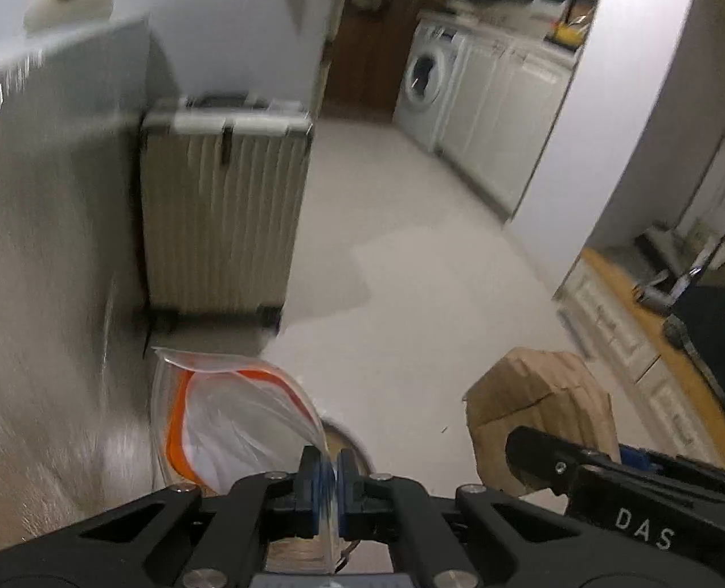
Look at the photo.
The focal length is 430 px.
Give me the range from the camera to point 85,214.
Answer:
about 414 mm
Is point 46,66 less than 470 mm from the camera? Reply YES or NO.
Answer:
YES
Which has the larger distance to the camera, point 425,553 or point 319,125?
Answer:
point 319,125
